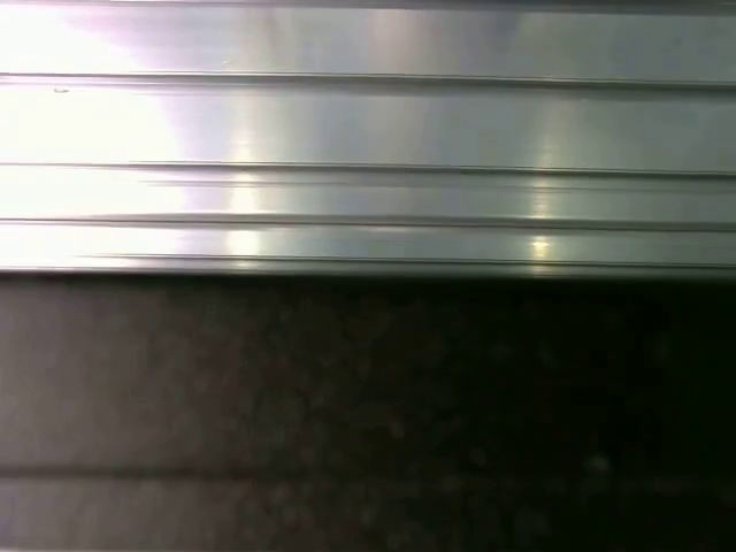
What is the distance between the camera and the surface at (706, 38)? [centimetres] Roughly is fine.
It's roughly 18 centimetres from the lens.
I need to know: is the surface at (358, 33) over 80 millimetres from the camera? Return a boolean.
True
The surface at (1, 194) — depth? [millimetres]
Roughly 187 millimetres from the viewpoint.
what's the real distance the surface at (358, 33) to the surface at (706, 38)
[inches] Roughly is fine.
It comes to 5 inches.
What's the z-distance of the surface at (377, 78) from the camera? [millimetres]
Its depth is about 181 millimetres.
